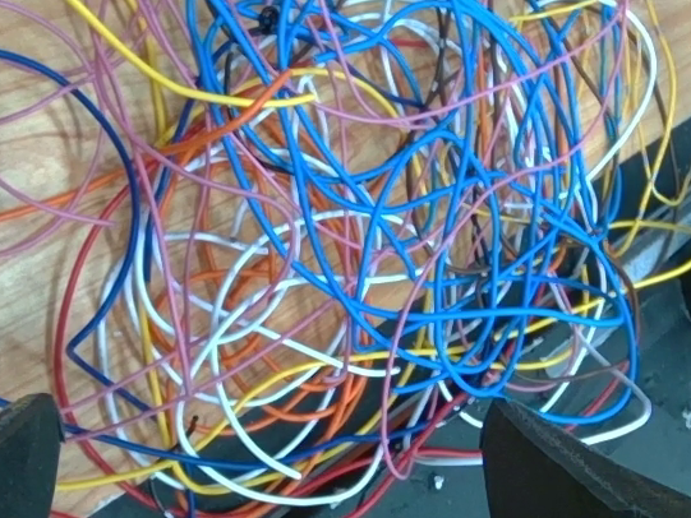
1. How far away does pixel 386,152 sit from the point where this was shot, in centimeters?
Approx. 26.6 cm
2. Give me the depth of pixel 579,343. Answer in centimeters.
Approx. 29.7 cm
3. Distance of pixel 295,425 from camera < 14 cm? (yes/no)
No
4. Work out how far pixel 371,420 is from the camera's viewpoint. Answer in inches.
Approx. 10.3 in
